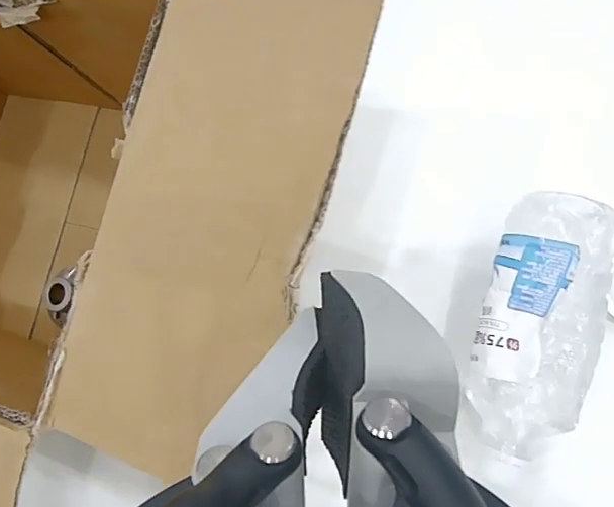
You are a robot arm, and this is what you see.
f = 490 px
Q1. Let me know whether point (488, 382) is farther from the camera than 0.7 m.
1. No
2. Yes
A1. 1. No

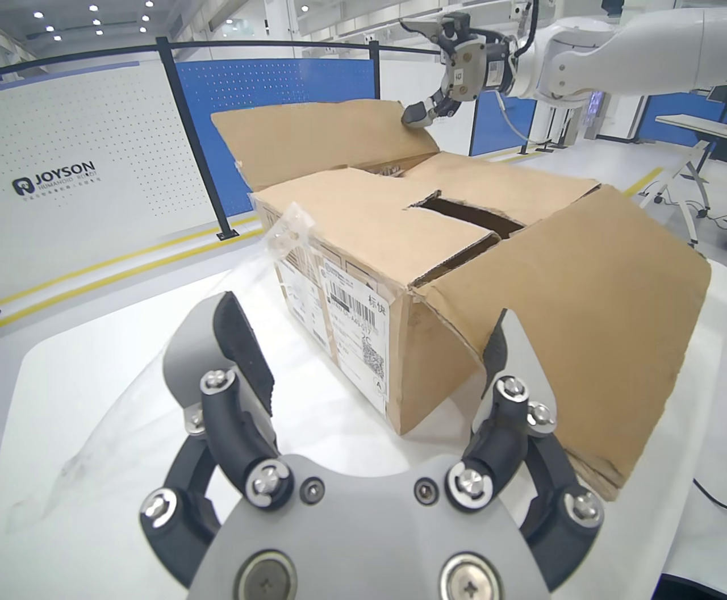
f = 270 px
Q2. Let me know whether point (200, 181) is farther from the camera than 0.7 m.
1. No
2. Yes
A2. 2. Yes

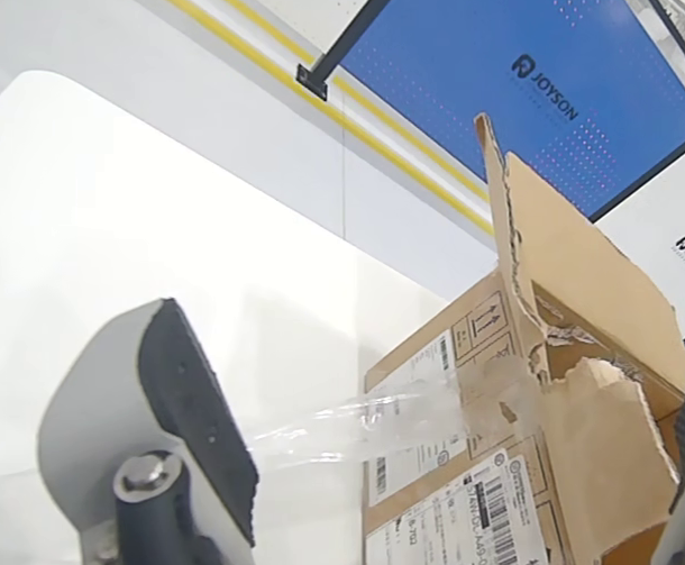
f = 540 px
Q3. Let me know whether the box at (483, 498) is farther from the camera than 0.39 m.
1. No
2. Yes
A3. 1. No

